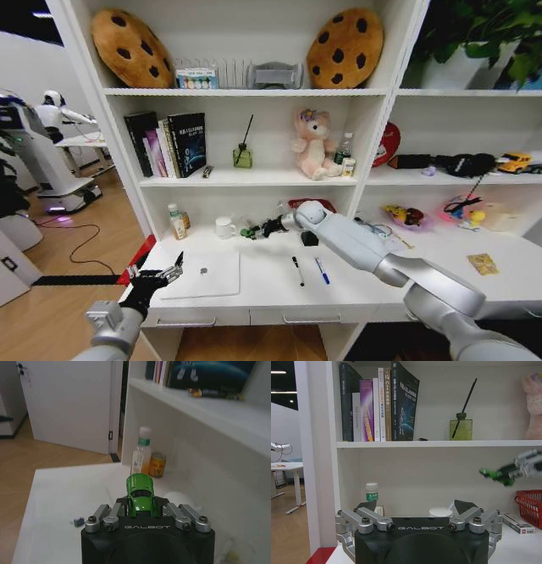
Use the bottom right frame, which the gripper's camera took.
Prompt: Looking at this photo, would you say the surface at (304, 556) is nearer to the camera than the surface at (368, 486)? Answer in JSON.
Response: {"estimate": false}

Prompt: If I'm looking through this camera, how far away is the surface at (520, 415) (millimeters)? Answer in JSON.
Response: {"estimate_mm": 744}

Prompt: Calculate the distance from the surface at (438, 377) to the surface at (520, 415). Report lengths in millimeters. Answer in JSON.
Response: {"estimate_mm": 404}

Prompt: From this vantage point, how far off is the surface at (535, 515) (millimeters)? Answer in JSON.
Response: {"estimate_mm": 659}

Prompt: How long would a straight line from the surface at (304, 556) to the surface at (302, 436) be (millimeters)? Answer in JSON.
Response: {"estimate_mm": 1559}

